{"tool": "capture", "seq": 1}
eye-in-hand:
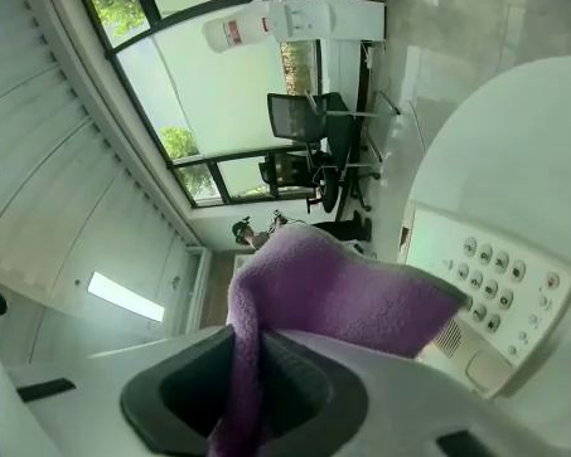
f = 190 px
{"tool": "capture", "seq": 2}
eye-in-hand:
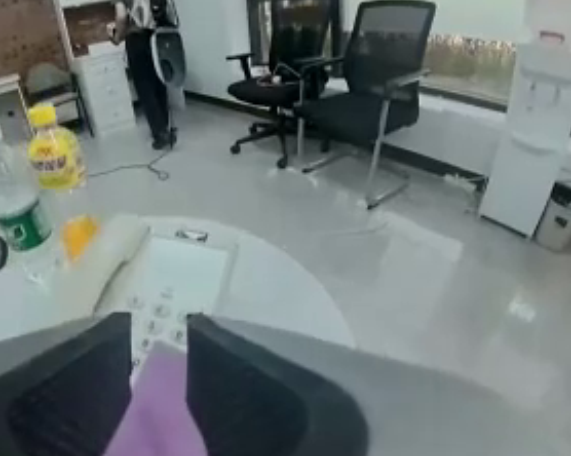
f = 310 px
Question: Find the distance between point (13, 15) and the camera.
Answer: 5.4 feet

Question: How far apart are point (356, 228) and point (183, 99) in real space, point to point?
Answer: 7.8 feet

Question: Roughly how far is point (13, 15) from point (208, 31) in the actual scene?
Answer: 6.5 feet

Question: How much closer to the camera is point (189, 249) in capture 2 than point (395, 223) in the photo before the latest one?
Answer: 4.0 feet

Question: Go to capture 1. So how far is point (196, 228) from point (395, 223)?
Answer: 10.2 feet

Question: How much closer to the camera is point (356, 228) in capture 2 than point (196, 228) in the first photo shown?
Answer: 5.5 feet

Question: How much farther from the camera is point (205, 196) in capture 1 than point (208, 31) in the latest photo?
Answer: 1.7 feet

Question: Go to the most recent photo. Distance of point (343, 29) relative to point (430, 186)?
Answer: 4.2 feet

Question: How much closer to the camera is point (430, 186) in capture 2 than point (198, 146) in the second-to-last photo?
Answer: 1.4 feet

